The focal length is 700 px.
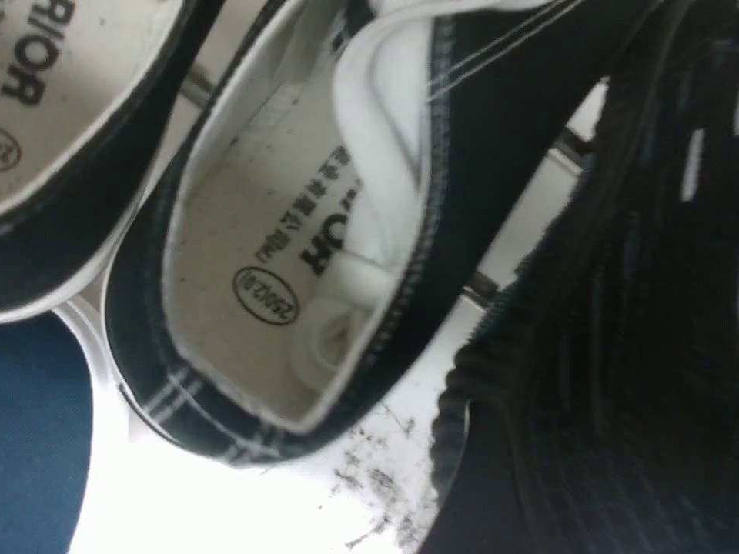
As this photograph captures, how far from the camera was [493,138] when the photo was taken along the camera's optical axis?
0.517 ft

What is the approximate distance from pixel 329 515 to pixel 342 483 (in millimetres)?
12

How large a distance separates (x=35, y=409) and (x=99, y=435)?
1.8cm

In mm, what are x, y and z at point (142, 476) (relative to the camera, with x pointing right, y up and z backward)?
(-76, -67, -235)

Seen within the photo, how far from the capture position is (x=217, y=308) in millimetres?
156

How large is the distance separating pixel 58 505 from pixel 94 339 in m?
0.045

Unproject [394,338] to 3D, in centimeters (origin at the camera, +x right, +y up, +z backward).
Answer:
(0.5, -1.2, -13.4)

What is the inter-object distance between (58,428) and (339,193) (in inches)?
3.92

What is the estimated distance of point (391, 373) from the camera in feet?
0.448

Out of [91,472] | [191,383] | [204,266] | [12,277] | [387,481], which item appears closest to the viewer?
[191,383]

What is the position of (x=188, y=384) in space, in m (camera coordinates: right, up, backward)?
(-0.026, -0.015, -0.099)

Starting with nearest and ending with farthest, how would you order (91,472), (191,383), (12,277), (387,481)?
(191,383) → (12,277) → (91,472) → (387,481)

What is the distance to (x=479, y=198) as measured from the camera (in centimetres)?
15.9

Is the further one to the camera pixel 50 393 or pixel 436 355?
pixel 436 355

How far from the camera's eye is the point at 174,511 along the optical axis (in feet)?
0.778

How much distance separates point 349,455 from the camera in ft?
0.852

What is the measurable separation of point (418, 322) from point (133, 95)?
2.68 inches

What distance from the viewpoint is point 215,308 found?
156 millimetres

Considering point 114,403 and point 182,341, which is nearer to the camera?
point 182,341

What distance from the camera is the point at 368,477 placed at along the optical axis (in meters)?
0.261

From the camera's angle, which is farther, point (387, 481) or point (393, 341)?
point (387, 481)

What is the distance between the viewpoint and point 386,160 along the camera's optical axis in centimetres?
15.0

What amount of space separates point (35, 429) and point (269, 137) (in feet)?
0.328
